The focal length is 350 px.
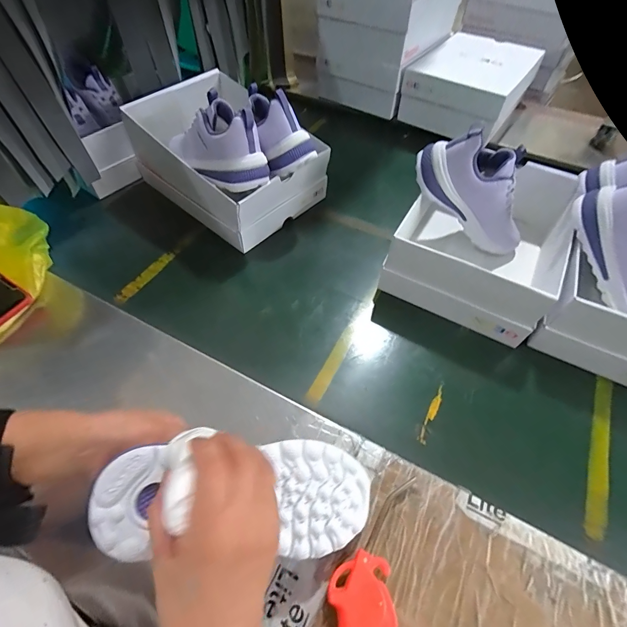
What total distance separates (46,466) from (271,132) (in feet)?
1.665

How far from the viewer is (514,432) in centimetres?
45.0

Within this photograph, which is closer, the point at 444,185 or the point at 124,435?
the point at 124,435

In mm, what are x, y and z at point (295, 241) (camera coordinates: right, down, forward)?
(-34, -137, 661)

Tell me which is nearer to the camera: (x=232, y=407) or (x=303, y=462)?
(x=303, y=462)

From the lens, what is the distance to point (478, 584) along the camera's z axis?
0.338 m

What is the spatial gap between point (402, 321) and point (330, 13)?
2.451ft

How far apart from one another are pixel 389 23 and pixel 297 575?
3.178ft

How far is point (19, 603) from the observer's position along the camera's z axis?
0.648 feet

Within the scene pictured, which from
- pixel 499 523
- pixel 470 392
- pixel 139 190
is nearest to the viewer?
pixel 499 523

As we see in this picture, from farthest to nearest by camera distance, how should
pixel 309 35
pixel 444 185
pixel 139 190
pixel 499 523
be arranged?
pixel 309 35, pixel 139 190, pixel 444 185, pixel 499 523

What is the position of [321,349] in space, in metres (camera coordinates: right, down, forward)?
(0.013, 0.054, 0.519)

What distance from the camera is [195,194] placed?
0.688m

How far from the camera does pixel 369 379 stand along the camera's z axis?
488 mm

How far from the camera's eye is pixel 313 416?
1.405 ft

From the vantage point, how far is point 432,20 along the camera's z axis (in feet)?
2.595

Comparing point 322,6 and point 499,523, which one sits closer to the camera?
point 499,523

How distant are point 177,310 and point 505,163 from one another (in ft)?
1.762

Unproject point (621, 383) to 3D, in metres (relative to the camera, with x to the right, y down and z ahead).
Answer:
(0.428, 0.098, 0.488)

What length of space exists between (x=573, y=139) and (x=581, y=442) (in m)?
1.345

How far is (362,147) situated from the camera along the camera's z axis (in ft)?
2.910

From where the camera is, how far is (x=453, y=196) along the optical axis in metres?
0.540

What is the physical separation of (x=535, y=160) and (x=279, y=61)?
2.469ft
